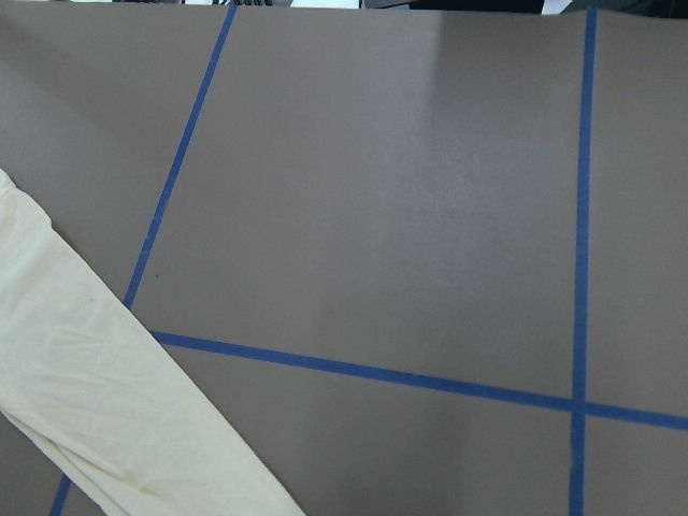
Find the depth of the spot at (617,368). Measure in m.
=> Approximately 0.388 metres.
At what distance from the camera does the spot at (432,51) appear, in m?
=> Approximately 0.525 metres.
Measure the spot at (639,171) to the spot at (617,368), straight line. Measure in m.
=> Approximately 0.180 metres.
Depth reading at the spot at (639,171), in m?
=> Approximately 0.444 metres.
how far apart the spot at (13,362) and the spot at (278,231)
Measure in m.
=> Approximately 0.276 metres.
What is the true 3D distance from the spot at (97,472) to the spot at (432,51), in m?
=> Approximately 0.510 metres.
